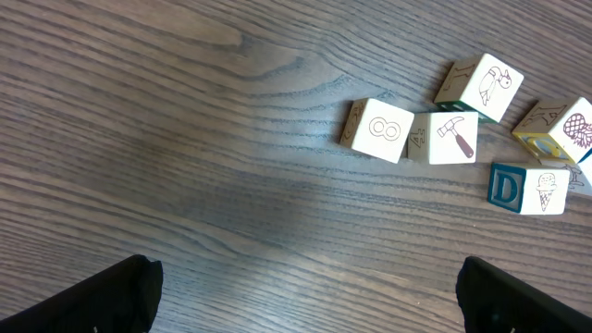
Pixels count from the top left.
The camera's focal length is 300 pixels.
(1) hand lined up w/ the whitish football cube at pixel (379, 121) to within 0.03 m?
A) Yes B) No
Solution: B) No
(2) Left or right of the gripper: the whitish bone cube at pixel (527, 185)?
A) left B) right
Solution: B) right
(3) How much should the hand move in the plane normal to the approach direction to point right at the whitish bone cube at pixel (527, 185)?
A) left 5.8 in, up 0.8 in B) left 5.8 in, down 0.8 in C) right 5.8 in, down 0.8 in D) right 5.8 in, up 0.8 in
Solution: C) right 5.8 in, down 0.8 in
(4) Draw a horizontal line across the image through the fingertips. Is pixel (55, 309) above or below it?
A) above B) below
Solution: B) below
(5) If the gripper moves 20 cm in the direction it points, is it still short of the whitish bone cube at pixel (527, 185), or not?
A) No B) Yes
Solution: A) No
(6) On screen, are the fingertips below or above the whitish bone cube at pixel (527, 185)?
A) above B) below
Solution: B) below
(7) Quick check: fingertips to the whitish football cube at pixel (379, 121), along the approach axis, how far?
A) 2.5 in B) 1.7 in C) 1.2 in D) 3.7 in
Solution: D) 3.7 in
